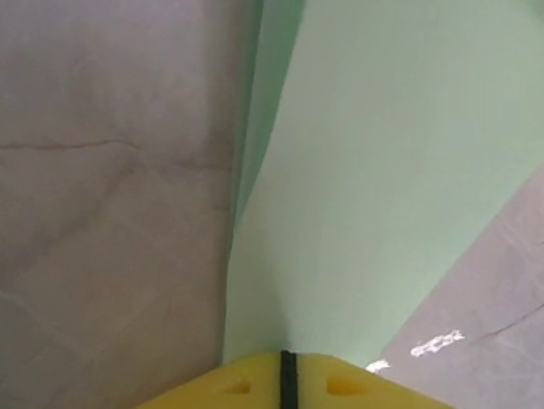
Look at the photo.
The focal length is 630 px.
The camera is separated from the surface at (403, 235) by 3.9 in.
The surface at (449, 169) is at a depth of 3.9 in.
From the lens, the surface at (274, 369) is about 3.3 in away.
Of the surface at (399, 60) and the surface at (507, 187), the one with the larger depth is the surface at (507, 187).
The distance between the lens and the surface at (8, 311) is 2.8 in.
Looking through the camera, the surface at (118, 45) is about 2.5 in away.
